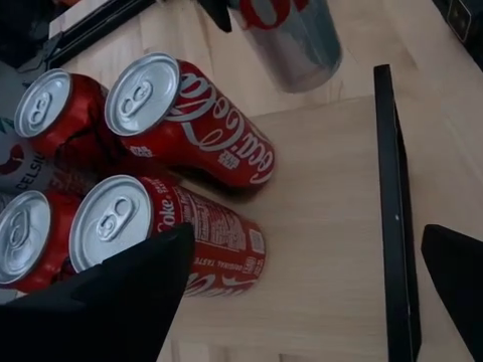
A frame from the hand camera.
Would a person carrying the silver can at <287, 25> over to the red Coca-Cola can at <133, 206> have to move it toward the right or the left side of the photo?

left

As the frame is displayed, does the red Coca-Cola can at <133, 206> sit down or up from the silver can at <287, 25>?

down

